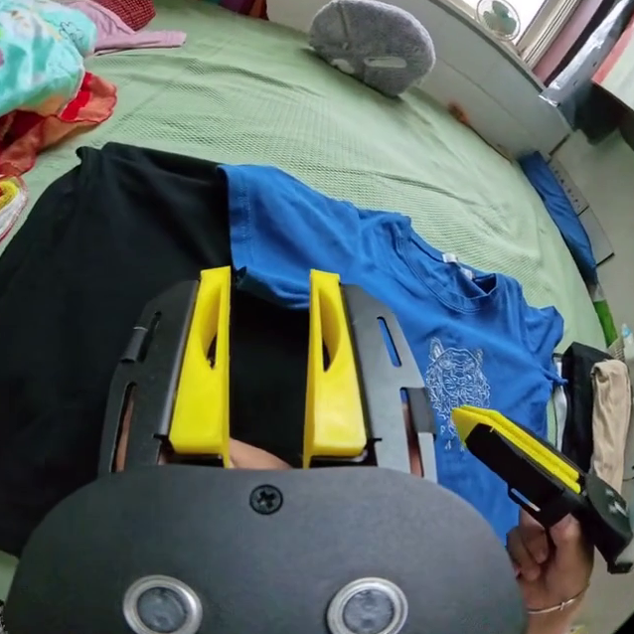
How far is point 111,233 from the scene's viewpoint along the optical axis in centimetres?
19.5

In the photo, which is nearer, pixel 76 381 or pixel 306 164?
pixel 76 381

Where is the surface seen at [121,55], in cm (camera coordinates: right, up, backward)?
(-48.6, 68.6, -39.5)

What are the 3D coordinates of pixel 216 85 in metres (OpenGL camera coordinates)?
(-0.216, 0.535, -0.476)

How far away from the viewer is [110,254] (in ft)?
0.618

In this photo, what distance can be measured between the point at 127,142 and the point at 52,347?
0.378 meters

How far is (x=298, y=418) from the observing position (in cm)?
22.4

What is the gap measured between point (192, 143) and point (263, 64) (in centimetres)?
54.6

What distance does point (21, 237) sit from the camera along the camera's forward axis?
12.4cm

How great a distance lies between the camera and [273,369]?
0.232 m

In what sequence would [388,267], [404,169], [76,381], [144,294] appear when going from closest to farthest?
[76,381] → [144,294] → [388,267] → [404,169]

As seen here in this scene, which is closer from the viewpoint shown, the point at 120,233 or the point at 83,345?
the point at 83,345

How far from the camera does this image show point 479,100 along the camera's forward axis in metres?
1.224

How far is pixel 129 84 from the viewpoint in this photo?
37.6 cm

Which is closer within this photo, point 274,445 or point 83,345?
point 83,345

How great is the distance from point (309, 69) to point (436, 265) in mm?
847

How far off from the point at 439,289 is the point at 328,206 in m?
0.240

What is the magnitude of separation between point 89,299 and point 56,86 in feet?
1.197

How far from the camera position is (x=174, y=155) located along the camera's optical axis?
28.0 cm

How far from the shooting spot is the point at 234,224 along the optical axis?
0.257 m

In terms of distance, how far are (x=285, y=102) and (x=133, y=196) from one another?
0.519m

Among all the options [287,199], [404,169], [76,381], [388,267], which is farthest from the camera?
[404,169]

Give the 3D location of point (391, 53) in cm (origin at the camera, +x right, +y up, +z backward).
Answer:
(33.4, 97.6, -75.0)
